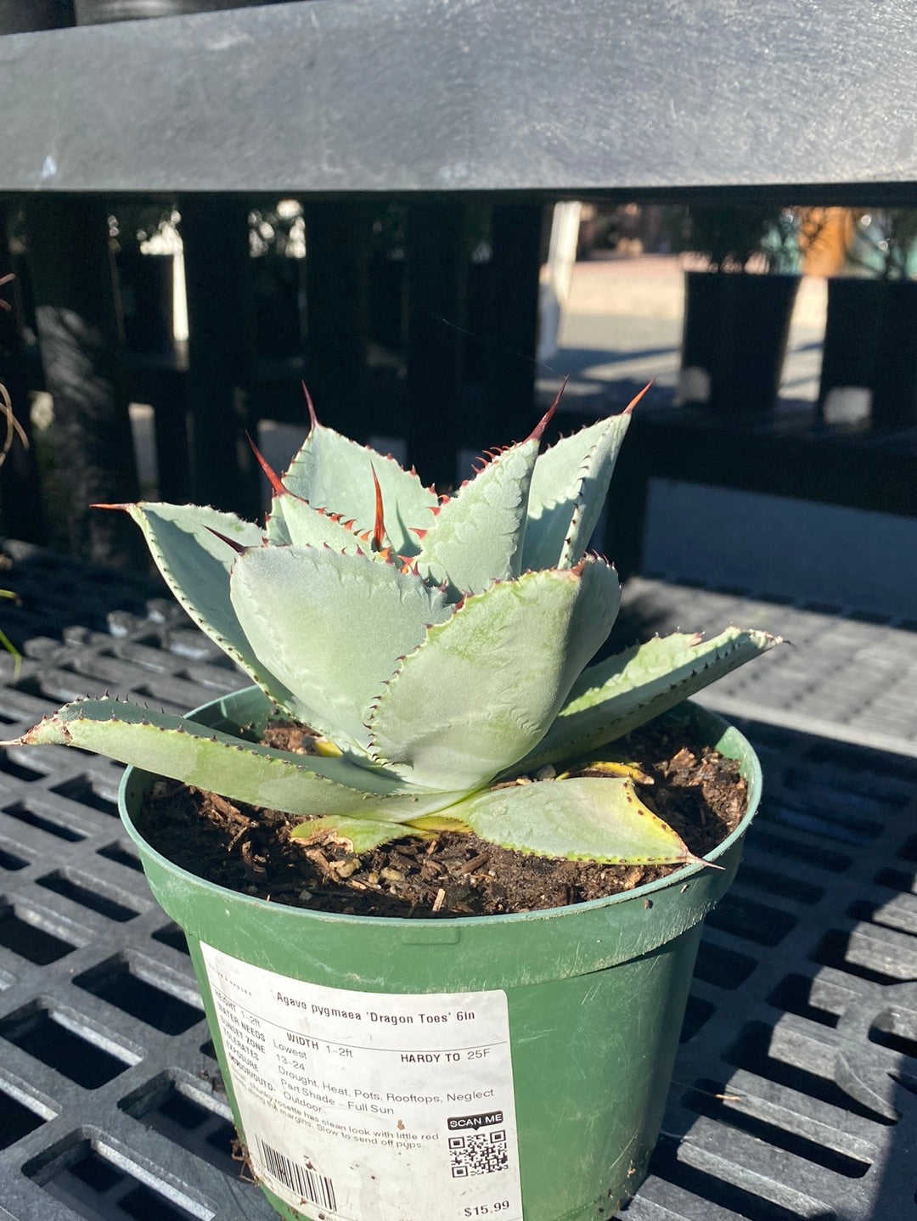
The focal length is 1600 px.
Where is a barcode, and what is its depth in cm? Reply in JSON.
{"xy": [298, 1177], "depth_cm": 41.0}
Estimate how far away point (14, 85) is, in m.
0.46
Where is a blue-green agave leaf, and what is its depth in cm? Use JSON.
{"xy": [231, 764], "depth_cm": 38.8}
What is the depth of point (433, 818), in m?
0.43
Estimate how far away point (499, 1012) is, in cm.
37.9
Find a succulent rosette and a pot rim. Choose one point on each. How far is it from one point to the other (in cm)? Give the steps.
Succulent rosette: at (420, 652), depth: about 37.2 cm
Pot rim: at (508, 917), depth: about 36.3 cm
Gap across the image: about 6.3 cm
Depth gap = 37.2 - 36.3 = 0.9 cm
Distance = sqrt(gap across the image^2 + depth gap^2) = sqrt(6.3^2 + 0.9^2) = 6.4 cm
